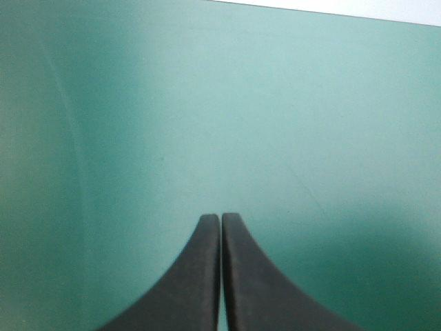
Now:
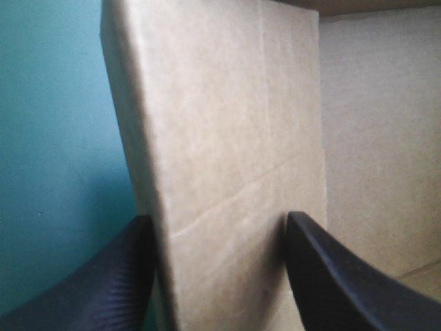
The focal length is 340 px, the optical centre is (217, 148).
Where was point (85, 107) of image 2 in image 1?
[320, 135]
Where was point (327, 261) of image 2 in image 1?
on the gripper
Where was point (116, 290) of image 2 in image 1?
on the gripper
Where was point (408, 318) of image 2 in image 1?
on the gripper
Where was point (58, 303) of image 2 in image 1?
on the gripper
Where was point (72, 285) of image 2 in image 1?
on the gripper
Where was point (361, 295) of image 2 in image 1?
on the gripper
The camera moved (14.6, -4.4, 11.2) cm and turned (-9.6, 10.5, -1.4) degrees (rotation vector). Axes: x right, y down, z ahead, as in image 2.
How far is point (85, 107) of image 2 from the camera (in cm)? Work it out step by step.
Same point in image 1: (320, 135)
Lens distortion: small
Without the rotation = (320, 135) rotated by (9.6, -10.5, 1.4) degrees = (257, 80)
Shift in x = 257 - 85 = 172 px
Pixels from centre = 257 - 217 = 40 px
Depth = (focal length * move right - pixels from centre * move ahead) / shift = (340 * 14.6 - 40 * 11.2) / 172 = (4964 - 448) / 172 = 4516 / 172 = 26.3 cm
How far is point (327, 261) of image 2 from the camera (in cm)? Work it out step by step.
Same point in image 1: it moves with the camera, so can't triangulate
Depth ~ 8.4 cm
